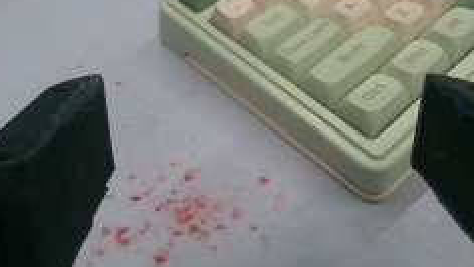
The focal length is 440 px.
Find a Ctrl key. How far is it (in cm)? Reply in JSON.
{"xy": [372, 105], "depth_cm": 15.2}
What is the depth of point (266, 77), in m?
0.177
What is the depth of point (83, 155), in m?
0.092
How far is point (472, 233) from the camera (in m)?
0.088
